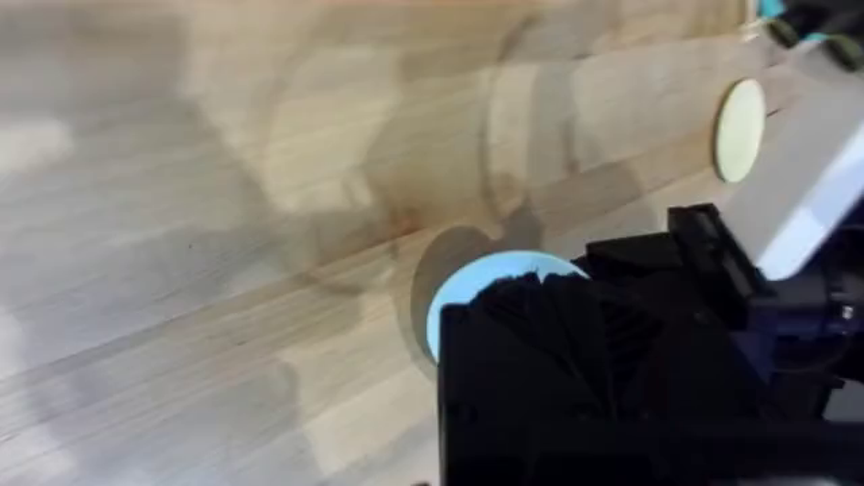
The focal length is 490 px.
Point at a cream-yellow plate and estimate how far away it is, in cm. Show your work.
Position in the image: (741, 128)
Edges: (732, 183), (744, 78)
Apparent size = sqrt((744 - 732)^2 + (183 - 78)^2) = 106 px
Real size: about 11.7 cm
Distance = focal length * real size / apparent size = 490 * 11.7 / 106 = 54.1 cm
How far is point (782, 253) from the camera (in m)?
0.234
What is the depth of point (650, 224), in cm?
49.8
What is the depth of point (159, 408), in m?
0.246
